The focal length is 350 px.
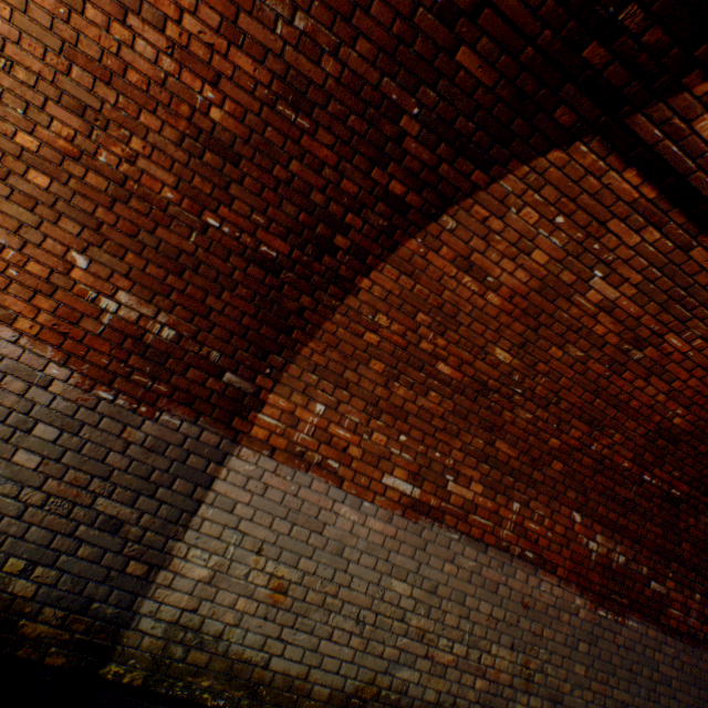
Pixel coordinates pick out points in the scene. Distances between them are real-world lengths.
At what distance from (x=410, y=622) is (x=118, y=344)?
10.4ft

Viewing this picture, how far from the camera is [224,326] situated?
2.79 metres

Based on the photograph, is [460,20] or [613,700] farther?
[613,700]

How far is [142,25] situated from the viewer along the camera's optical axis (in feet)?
7.43

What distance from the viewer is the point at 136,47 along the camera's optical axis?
2.32 meters

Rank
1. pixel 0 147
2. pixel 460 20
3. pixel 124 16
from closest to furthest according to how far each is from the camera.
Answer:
pixel 460 20
pixel 124 16
pixel 0 147

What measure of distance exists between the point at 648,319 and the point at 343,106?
303cm

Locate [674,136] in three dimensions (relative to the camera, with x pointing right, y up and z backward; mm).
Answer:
(1822, 1237, -2014)

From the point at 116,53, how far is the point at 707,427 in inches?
238

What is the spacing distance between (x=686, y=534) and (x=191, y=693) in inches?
205

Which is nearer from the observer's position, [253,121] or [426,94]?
[426,94]

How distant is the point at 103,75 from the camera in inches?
93.8

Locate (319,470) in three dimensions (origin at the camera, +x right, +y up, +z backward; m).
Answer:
(-0.28, -0.95, -2.89)

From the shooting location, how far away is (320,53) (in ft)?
7.38

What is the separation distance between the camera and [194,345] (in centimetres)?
271

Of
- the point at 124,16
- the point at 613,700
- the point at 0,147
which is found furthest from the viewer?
the point at 613,700

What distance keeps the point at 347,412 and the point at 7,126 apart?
3.14m

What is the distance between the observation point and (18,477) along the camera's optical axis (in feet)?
7.33

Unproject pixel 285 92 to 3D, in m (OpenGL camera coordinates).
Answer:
(-0.46, 1.77, -2.39)

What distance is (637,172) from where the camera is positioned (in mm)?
2320

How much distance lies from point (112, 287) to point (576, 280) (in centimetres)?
363

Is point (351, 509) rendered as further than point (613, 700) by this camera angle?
No

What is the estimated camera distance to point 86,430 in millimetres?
2400
